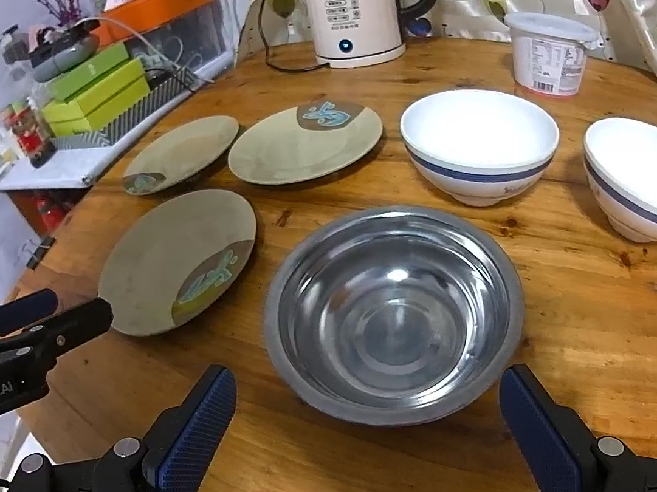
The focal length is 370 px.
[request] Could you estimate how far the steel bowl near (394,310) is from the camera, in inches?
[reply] Along the camera's viewing axis, the steel bowl near (394,310) is 8.7 in out.
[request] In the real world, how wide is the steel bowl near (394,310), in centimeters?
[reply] From the image, the width of the steel bowl near (394,310) is estimated at 12.8 cm.
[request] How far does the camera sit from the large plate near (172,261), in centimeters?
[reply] Along the camera's viewing axis, the large plate near (172,261) is 27.6 cm out.
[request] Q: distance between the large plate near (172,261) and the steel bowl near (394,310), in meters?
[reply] In the real scene, the large plate near (172,261) and the steel bowl near (394,310) are separated by 0.185 m, point to point.
